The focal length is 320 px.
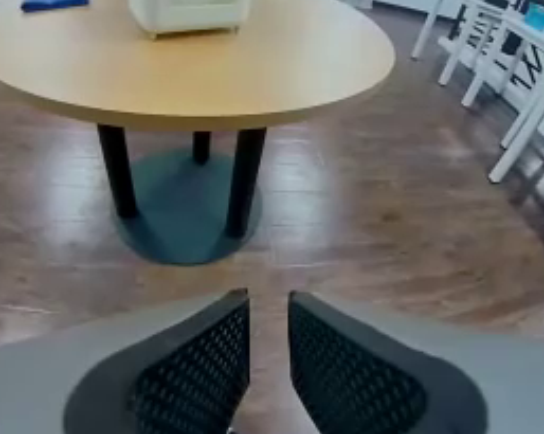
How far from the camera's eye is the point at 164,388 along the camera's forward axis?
7.6 cm

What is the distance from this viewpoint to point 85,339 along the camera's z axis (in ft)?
0.27

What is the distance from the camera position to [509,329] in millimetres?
1035

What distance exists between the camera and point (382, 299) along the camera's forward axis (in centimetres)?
106.0

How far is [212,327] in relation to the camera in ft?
0.32

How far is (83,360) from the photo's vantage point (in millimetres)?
72
